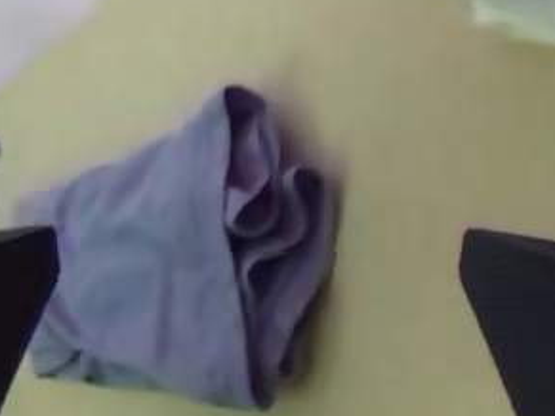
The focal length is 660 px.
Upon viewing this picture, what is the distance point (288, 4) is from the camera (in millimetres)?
431

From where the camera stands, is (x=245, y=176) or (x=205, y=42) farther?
(x=205, y=42)

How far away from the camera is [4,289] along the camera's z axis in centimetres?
8.7

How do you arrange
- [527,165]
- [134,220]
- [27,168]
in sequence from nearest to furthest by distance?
[527,165] < [134,220] < [27,168]

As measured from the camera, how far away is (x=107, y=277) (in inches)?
18.23

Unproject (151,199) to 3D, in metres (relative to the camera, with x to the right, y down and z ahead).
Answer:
(-0.084, -0.005, 0.435)

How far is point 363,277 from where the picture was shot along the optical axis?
1.223 feet

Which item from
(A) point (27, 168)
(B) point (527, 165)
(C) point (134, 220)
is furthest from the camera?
(A) point (27, 168)

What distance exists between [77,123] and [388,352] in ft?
1.227

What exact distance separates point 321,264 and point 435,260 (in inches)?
2.74

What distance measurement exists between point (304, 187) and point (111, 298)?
0.173 metres

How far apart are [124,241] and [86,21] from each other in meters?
0.266

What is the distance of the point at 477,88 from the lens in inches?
13.21

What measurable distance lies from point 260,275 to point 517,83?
181 millimetres

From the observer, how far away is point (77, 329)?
49.2 cm

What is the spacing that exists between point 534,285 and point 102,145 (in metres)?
0.510

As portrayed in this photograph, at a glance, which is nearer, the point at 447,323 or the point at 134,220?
the point at 447,323

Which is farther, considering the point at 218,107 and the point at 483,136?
the point at 218,107

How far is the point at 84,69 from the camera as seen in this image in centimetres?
59.3

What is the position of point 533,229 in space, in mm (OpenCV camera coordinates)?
(126, 15, 310)

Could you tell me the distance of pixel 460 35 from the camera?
0.344m

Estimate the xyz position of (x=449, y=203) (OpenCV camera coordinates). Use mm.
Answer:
(91, -1, 342)

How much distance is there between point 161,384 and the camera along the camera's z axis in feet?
1.428
